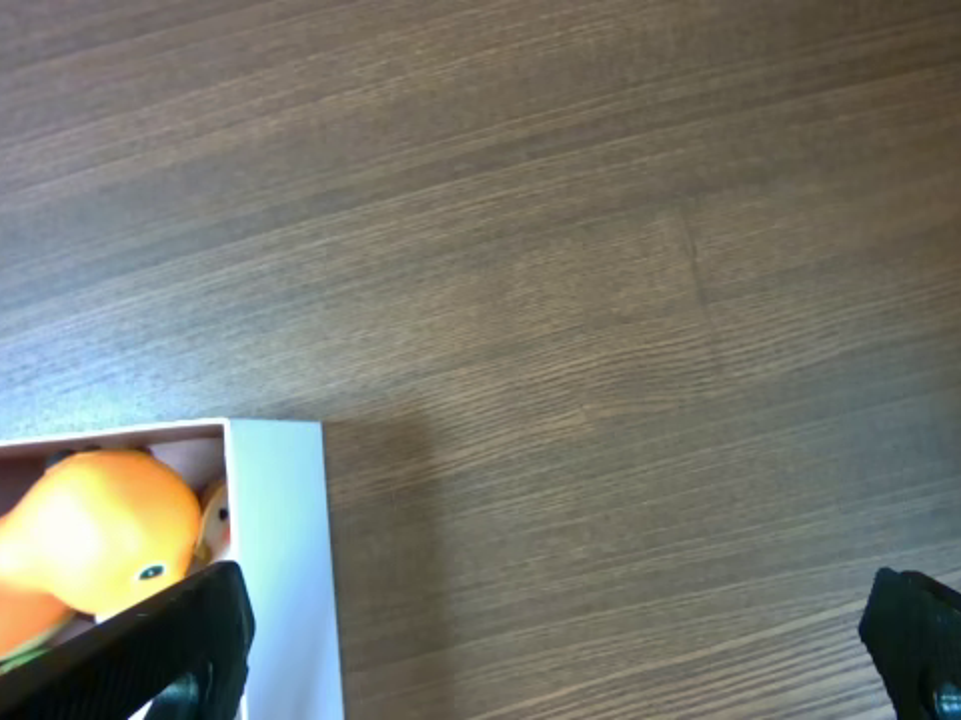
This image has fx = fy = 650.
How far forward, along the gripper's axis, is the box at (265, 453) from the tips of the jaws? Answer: Approximately 6.2 inches.
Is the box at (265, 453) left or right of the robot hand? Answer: Left.
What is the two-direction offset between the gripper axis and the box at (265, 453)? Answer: Left: 5.2 inches, down: 3.0 inches.
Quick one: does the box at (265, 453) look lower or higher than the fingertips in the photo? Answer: Higher.
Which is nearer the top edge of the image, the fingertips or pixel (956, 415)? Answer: Pixel (956, 415).
